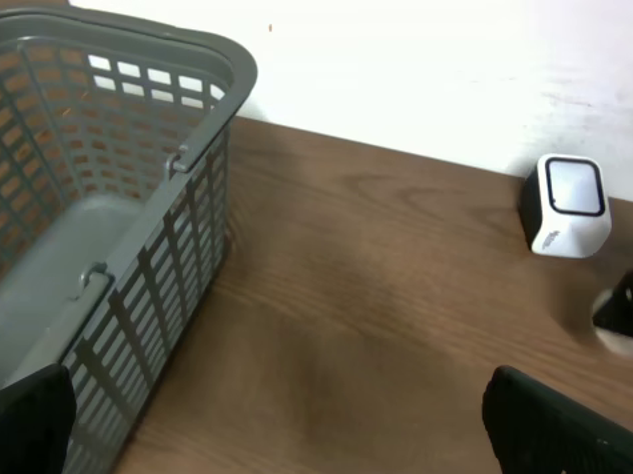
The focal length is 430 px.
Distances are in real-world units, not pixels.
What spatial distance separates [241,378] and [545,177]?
18.64 inches

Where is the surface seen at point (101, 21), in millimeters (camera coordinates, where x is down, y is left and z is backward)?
(-205, 204, -391)

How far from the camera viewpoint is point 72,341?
0.203 metres

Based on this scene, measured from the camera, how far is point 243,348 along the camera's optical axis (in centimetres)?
49.7

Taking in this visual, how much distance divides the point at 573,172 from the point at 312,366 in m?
0.436

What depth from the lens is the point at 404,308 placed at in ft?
1.811

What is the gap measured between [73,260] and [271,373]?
0.287 m

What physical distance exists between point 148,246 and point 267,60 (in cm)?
47.8

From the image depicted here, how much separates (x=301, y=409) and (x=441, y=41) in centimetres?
50.1

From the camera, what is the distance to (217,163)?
0.382 m

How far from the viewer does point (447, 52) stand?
60.5 centimetres

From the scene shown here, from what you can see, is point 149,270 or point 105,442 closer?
point 149,270

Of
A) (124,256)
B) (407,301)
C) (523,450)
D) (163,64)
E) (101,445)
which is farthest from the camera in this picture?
(407,301)

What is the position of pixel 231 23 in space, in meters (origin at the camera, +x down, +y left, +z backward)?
(-0.324, 0.130, -0.645)

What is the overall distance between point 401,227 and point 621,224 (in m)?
0.328

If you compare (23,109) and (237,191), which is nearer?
(23,109)

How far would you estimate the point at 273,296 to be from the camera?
544 millimetres

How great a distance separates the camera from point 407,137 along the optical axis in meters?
0.720

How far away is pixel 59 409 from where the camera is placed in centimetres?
8.7

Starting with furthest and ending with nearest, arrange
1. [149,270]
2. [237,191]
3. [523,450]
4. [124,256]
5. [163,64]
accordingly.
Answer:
1. [237,191]
2. [163,64]
3. [149,270]
4. [124,256]
5. [523,450]

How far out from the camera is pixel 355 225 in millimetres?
628

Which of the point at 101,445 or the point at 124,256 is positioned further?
the point at 101,445

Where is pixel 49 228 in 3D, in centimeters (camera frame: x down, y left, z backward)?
(-1.1, 34.7, -53.1)
